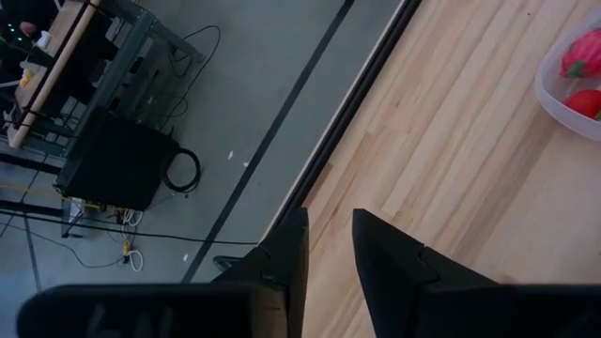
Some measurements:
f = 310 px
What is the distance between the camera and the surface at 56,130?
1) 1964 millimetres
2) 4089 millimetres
1) 1964 millimetres
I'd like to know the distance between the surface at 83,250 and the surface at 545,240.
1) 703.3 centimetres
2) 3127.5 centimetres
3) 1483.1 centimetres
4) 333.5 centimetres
4) 333.5 centimetres
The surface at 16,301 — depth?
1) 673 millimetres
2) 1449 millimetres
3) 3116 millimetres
3) 3116 millimetres
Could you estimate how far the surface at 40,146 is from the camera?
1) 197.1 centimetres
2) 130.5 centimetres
1) 197.1 centimetres
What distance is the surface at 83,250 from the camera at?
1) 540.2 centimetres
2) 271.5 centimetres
2) 271.5 centimetres
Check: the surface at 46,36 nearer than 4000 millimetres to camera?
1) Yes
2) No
1) Yes
